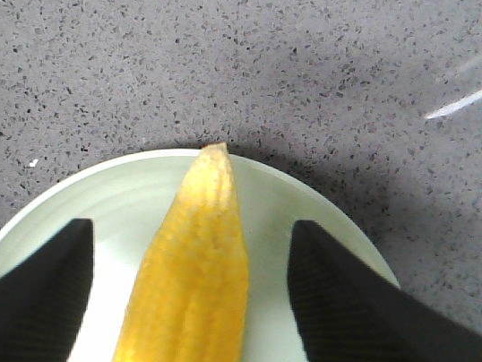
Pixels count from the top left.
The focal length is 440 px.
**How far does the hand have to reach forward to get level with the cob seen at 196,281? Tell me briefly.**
Close to 1.6 cm.

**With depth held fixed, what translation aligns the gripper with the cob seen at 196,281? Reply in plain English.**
0.1 cm right and 2.2 cm down in the gripper's own frame.

